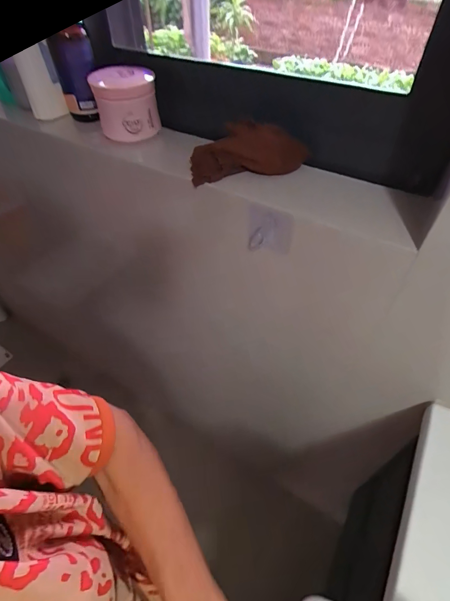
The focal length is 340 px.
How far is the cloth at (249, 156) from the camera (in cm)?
49.1
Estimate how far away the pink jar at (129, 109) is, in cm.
56.3
